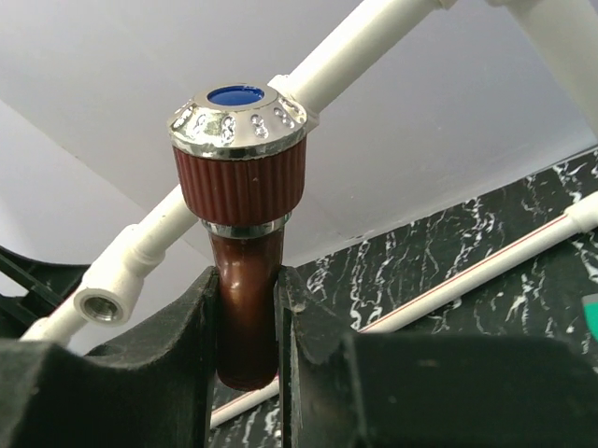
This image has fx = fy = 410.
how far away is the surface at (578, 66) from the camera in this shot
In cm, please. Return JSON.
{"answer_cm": 19.2}
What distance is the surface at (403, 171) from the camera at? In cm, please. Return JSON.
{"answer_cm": 67.6}
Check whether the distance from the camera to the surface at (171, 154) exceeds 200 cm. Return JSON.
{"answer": false}
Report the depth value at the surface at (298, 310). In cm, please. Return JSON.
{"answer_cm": 9.9}
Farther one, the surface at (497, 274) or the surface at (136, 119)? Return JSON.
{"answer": "surface at (136, 119)"}
